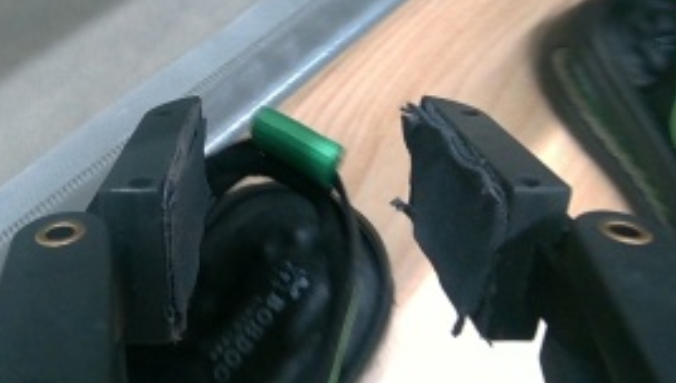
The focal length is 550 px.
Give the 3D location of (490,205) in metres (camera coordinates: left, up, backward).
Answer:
(-0.022, -0.002, -0.085)

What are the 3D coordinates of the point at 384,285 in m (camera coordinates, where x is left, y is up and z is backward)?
(-0.014, -0.029, -0.174)

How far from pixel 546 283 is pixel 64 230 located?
6.9 cm

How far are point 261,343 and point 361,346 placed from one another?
0.035 metres

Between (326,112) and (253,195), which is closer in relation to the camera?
(253,195)

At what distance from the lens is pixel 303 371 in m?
0.149

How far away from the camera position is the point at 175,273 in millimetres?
82

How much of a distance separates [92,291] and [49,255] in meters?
0.010

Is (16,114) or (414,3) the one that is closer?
(16,114)

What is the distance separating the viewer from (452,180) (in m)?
0.097

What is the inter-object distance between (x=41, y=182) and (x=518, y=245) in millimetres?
169

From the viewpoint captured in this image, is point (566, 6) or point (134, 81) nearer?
point (134, 81)

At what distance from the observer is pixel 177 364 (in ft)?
0.437

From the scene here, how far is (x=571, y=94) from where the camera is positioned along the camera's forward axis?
0.237 m

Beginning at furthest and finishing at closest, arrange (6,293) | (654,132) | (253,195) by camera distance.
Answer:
(654,132), (253,195), (6,293)

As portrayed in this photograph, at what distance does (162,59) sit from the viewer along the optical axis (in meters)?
0.216

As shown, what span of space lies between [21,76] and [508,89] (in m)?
0.204

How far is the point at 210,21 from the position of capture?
228 millimetres

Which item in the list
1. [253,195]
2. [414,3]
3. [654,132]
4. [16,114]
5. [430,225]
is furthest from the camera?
[414,3]

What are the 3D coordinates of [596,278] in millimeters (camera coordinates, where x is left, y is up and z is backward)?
(-31, -10, -70)

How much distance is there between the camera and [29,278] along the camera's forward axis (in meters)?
0.062

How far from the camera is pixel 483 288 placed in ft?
0.291
